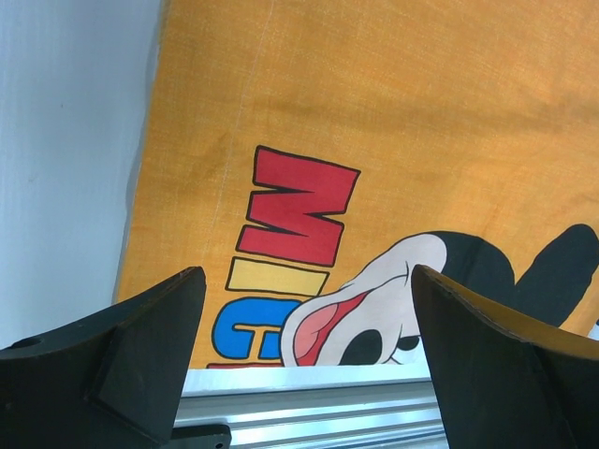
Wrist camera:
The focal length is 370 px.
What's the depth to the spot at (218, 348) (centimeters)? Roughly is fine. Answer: 28 centimeters
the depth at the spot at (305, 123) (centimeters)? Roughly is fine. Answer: 23 centimeters
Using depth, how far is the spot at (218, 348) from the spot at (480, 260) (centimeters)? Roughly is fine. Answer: 25 centimeters
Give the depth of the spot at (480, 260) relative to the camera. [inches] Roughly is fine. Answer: 13 inches
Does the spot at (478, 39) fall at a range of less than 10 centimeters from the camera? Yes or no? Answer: no
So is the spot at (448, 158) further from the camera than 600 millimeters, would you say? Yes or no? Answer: no
